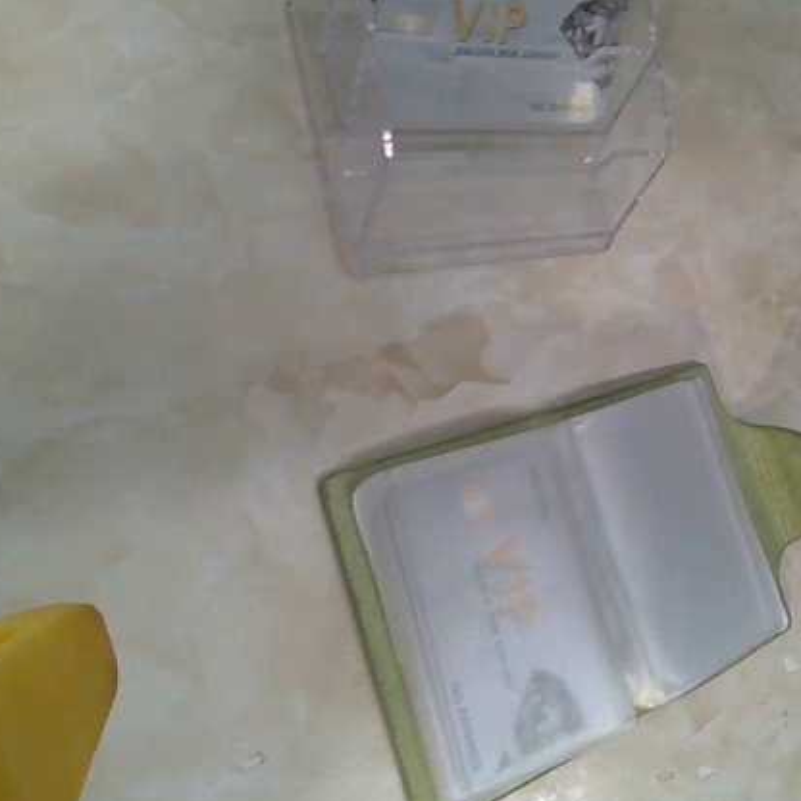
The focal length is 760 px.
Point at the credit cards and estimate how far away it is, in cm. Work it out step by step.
Pixel: (486, 626)
Opposite edges: (450, 455), (540, 769)
Apparent span = √((540 - 450)² + (769 - 455)²) = 327 px
Actual span ≈ 9.6 cm
Distance from the camera = focal length × actual span / apparent span = 760 × 9.6 / 327 = 22.3 cm
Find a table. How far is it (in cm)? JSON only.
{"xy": [74, 387], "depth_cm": 19.8}
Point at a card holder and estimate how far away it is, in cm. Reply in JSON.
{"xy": [649, 542], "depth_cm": 25.3}
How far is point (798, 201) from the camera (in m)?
0.34
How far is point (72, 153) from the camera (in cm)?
21.0
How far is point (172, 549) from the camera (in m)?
0.20
